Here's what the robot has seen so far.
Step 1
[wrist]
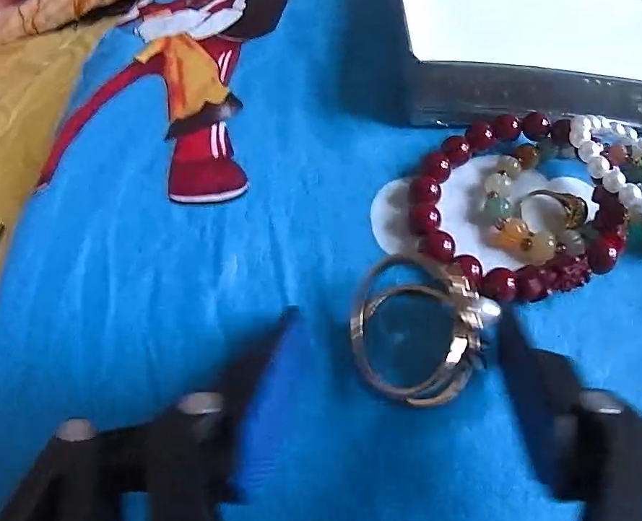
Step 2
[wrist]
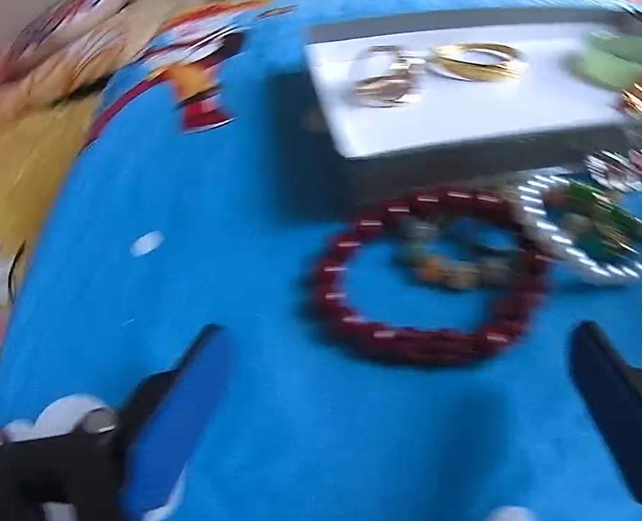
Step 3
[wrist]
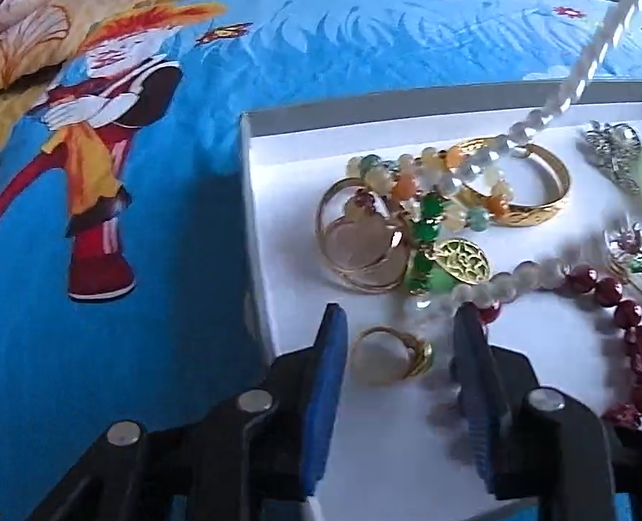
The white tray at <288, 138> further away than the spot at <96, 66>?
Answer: No
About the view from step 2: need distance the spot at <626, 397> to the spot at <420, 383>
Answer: Approx. 7.0 centimeters
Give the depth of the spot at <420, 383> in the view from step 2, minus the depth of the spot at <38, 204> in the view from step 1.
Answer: -4.0 centimeters
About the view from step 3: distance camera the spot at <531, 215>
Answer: Approx. 16.9 centimeters
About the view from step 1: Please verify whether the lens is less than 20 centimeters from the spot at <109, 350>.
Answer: Yes
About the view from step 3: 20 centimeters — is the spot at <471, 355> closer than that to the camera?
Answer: Yes
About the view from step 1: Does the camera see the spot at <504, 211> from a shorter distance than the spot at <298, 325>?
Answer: No
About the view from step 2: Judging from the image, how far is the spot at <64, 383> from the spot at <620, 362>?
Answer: Approx. 18.4 centimeters
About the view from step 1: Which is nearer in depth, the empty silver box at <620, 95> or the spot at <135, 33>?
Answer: The empty silver box at <620, 95>
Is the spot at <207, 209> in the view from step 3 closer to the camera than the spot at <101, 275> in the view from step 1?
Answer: No
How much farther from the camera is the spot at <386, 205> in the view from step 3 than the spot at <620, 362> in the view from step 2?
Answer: 6.7 centimeters
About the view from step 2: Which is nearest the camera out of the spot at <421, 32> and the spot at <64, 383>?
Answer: The spot at <64, 383>
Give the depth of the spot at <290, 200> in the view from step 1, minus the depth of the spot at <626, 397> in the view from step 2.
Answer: 8.8 centimeters
